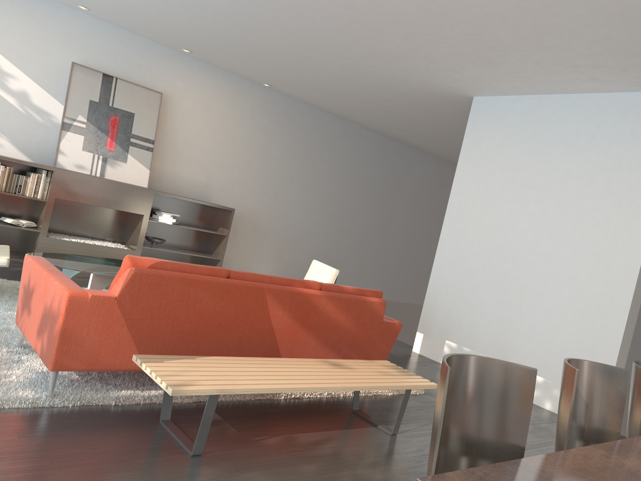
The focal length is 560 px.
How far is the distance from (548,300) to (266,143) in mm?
5166

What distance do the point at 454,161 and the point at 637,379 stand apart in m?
9.49

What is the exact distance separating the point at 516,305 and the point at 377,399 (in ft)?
7.26

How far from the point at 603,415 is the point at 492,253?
3.95m

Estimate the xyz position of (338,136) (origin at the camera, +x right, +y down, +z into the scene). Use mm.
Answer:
(320, -1770, 9948)

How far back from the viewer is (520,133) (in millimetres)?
6097

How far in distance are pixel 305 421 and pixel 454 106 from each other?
506 cm

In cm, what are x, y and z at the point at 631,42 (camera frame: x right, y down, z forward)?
(238, -147, 425)

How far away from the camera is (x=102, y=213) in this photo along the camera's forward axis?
6925 millimetres

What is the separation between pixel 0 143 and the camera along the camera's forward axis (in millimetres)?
6695

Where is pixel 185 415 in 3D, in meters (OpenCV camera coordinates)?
(-0.78, 1.04, 3.21)

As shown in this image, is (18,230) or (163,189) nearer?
(18,230)

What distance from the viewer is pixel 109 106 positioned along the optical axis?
23.6ft

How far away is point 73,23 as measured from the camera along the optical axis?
6968 mm

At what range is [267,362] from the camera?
3.38m

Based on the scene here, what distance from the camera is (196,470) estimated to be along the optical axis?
2607 mm

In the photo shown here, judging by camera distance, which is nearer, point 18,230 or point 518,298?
point 518,298

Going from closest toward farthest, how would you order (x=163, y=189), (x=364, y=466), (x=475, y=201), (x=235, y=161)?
(x=364, y=466) → (x=475, y=201) → (x=163, y=189) → (x=235, y=161)

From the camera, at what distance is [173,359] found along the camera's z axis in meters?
3.02

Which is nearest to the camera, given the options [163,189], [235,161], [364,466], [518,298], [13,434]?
[13,434]

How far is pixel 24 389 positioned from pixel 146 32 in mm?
5531

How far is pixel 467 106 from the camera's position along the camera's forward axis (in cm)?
717
